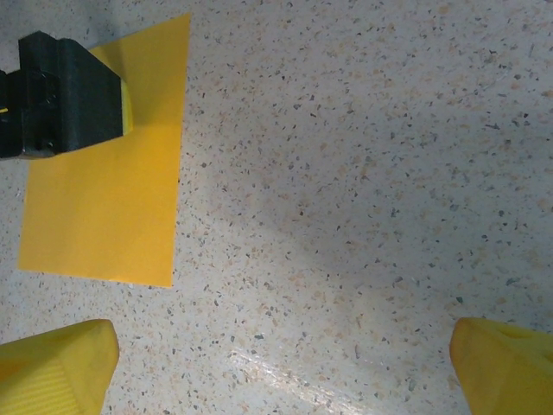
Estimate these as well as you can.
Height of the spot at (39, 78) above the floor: 8 cm
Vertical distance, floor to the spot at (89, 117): 6 cm
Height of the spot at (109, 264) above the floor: 0 cm
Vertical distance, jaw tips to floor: 8 cm
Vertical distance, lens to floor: 17 cm
